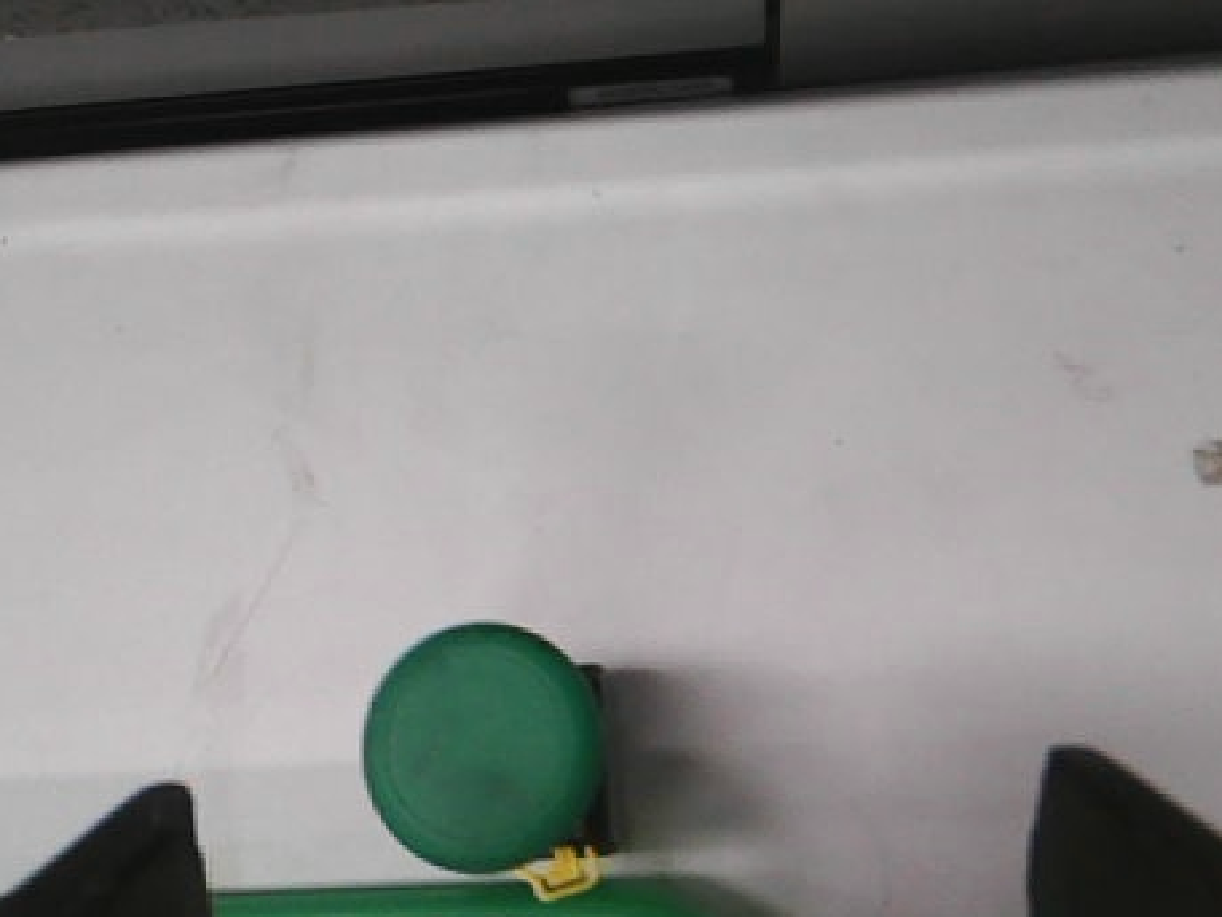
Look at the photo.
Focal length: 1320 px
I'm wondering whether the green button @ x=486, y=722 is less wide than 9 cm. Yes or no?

yes

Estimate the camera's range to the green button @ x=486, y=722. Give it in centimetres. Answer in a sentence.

Seen from the camera, the green button @ x=486, y=722 lies at a depth of 20.7 cm.

